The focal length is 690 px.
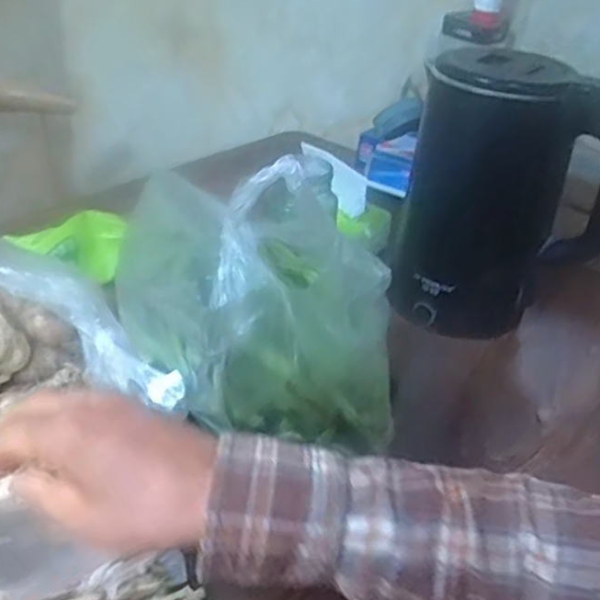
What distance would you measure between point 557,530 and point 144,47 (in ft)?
4.033

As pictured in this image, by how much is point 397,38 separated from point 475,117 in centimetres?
45.2

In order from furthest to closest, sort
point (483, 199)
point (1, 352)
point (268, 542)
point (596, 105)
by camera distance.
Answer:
point (483, 199) > point (596, 105) > point (1, 352) > point (268, 542)

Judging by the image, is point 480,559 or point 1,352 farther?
point 1,352

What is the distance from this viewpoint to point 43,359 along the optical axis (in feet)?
1.729

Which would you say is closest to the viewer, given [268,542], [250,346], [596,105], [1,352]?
[268,542]

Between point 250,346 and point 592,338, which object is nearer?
point 250,346

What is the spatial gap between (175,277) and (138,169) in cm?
108.1

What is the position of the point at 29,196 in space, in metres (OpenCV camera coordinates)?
(-0.587, -0.225, 1.483)

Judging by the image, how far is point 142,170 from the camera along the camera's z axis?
4.788 ft

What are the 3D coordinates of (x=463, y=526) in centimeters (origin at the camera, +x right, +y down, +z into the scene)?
(7.2, 10.0, 30.6)

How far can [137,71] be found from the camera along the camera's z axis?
1.352 m

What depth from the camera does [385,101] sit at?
3.514 ft

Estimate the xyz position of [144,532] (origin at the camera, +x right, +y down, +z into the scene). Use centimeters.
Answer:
(-6.8, 10.1, 29.9)

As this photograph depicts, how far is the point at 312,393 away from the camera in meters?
0.391

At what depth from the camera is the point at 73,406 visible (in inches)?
12.55

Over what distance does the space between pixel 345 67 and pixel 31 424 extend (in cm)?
89.6

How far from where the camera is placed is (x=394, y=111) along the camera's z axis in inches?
38.38

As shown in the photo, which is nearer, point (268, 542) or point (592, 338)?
point (268, 542)

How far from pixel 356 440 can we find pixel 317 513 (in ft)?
0.382

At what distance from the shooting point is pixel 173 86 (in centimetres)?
131.3

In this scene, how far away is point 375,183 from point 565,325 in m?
0.304

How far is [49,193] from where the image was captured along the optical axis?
1506mm
